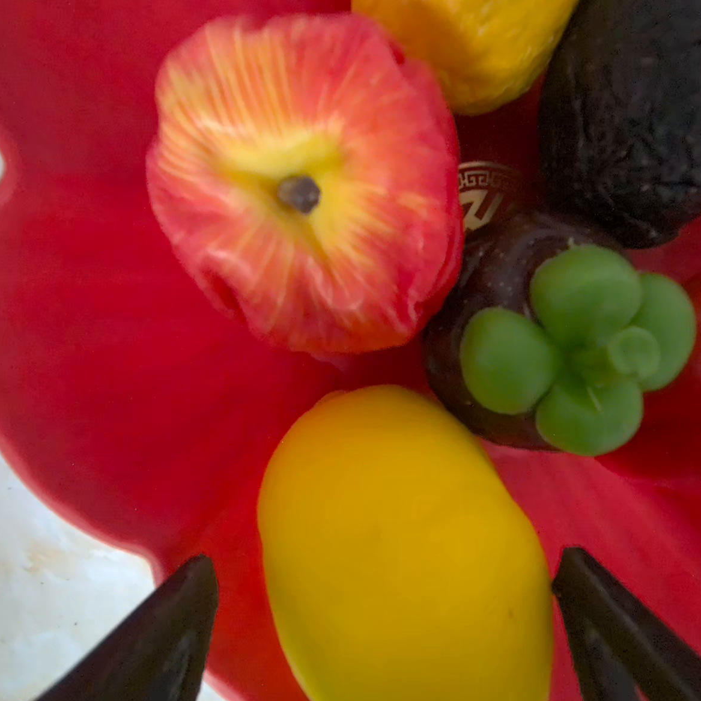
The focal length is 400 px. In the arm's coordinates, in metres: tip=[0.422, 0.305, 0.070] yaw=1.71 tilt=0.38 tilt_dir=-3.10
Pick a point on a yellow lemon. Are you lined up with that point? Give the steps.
Yellow lemon: at (408, 576)
Where the gripper would land: (389, 577)
Offset right in the picture ≈ 0.003 m
Offset up in the picture ≈ 0.012 m
Picture right, in the arm's axes = (cos(yaw), sin(yaw)) = (cos(1.71), sin(1.71)) = (-0.139, 0.990)
Picture up, in the arm's axes = (-sin(yaw), cos(yaw)) = (-0.990, -0.139)
Move = offset right × picture right + offset up × picture up = 0.003 × (-0.139, 0.990) + 0.012 × (-0.990, -0.139) = (-0.012, 0.001) m
Goal = tip + move = (0.422, 0.305) + (-0.012, 0.001) = (0.410, 0.306) m
Length of the move = √((-0.012)² + 0.001²) = 0.012 m
Lined up (within 0.02 m)? 0.012 < 0.02, so yes
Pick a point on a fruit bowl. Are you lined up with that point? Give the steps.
Fruit bowl: at (139, 406)
Where the gripper would land: (389, 577)
Offset right in the picture ≈ -0.064 m
Offset up in the picture ≈ 0.035 m
Picture right, in the arm's axes = (cos(yaw), sin(yaw)) = (cos(1.71), sin(1.71)) = (-0.139, 0.990)
Picture up, in the arm's axes = (-sin(yaw), cos(yaw)) = (-0.990, -0.139)
Move = offset right × picture right + offset up × picture up = -0.064 × (-0.139, 0.990) + 0.035 × (-0.990, -0.139) = (-0.026, -0.068) m
Goal = tip + move = (0.422, 0.305) + (-0.026, -0.068) = (0.396, 0.237) m
Length of the move = √((-0.026)² + (-0.068)²) = 0.073 m
Lined up (within 0.02 m)? 0.073 ≥ 0.02, so no
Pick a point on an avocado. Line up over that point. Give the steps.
Avocado: at (676, 86)
Where the gripper would land: (389, 577)
Offset right in the picture ≈ 0.058 m
Offset up in the picture ≈ 0.102 m
Picture right, in the arm's axes = (cos(yaw), sin(yaw)) = (cos(1.71), sin(1.71)) = (-0.139, 0.990)
Picture up, in the arm's axes = (-sin(yaw), cos(yaw)) = (-0.990, -0.139)
Move = offset right × picture right + offset up × picture up = 0.058 × (-0.139, 0.990) + 0.102 × (-0.990, -0.139) = (-0.109, 0.043) m
Goal = tip + move = (0.422, 0.305) + (-0.109, 0.043) = (0.313, 0.348) m
Length of the move = √((-0.109)² + 0.043²) = 0.117 m
Lined up already (within 0.02 m)? 0.117 ≥ 0.02, so no
